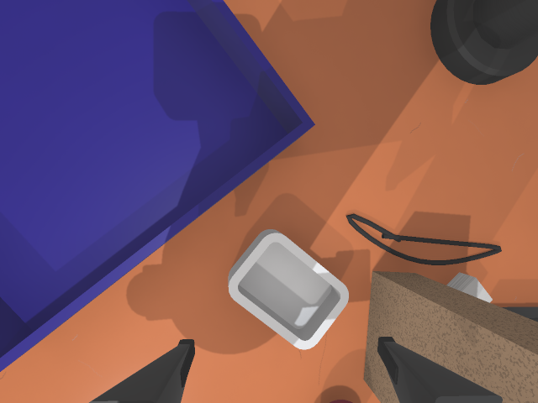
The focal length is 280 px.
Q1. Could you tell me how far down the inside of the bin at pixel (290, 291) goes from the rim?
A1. Approximately 1.7 centimetres

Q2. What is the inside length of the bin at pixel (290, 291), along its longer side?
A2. Approximately 6.3 centimetres

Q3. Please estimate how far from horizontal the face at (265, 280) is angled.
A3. Approximately 0 degrees

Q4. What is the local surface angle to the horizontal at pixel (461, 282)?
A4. Approximately 90 degrees

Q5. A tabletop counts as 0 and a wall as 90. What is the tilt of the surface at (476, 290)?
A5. Approximately 0 degrees

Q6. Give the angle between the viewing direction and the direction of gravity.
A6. Approximately 9 degrees

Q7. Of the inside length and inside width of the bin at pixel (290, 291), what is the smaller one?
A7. Approximately 4.2 centimetres

